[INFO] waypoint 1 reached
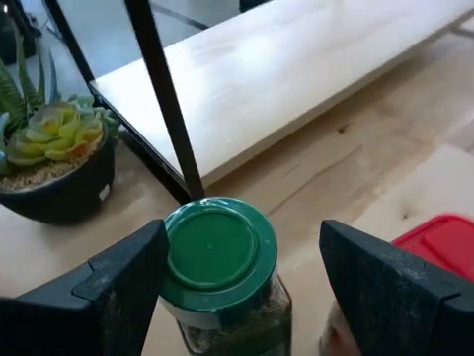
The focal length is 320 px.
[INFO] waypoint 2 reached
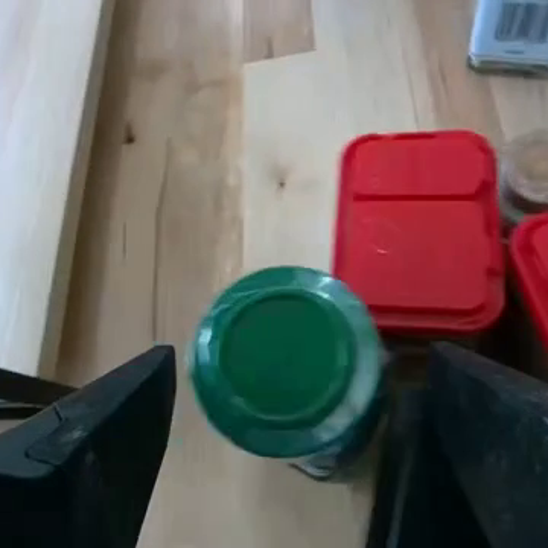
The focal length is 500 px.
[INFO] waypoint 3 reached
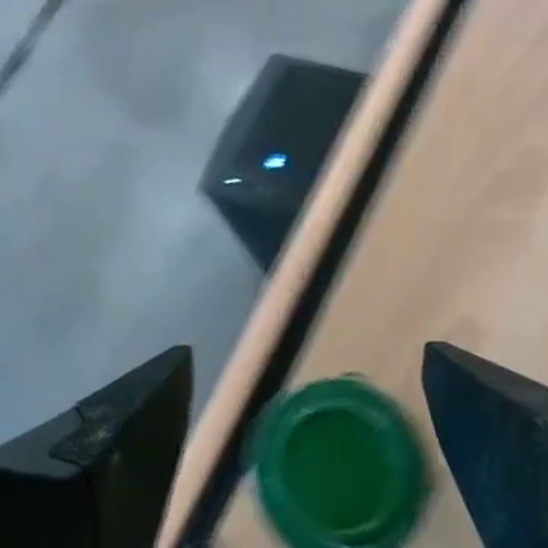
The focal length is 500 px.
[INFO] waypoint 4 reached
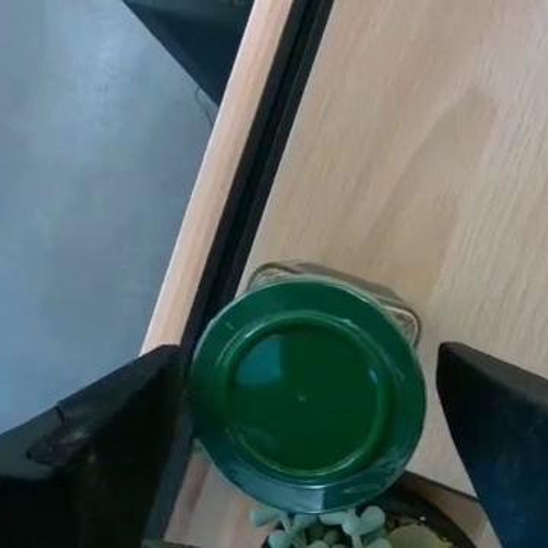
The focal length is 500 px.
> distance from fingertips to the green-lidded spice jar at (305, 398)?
Around 0.8 inches, I'd say.
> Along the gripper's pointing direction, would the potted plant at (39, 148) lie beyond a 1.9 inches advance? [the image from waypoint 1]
Yes
